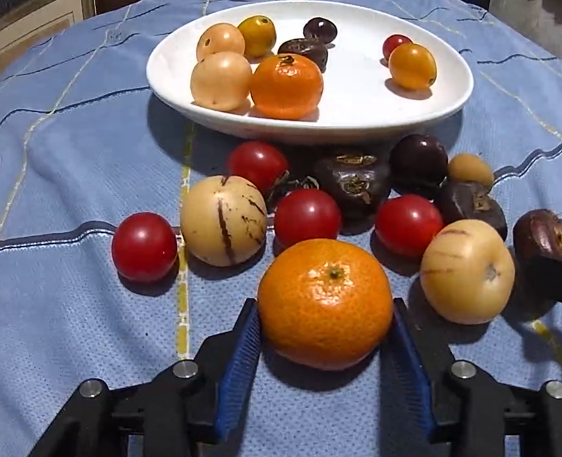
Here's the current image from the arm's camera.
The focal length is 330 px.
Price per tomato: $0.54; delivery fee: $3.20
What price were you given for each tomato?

$0.54

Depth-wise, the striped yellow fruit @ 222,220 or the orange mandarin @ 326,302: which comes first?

the orange mandarin

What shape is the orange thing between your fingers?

It is round and slightly flattened.

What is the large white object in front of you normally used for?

Holding or serving food

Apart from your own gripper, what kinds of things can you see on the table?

Fruit, a plate and a cloth

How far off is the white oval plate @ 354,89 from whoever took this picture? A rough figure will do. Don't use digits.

twenty-three centimetres

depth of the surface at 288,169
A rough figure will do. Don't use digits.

sixteen centimetres

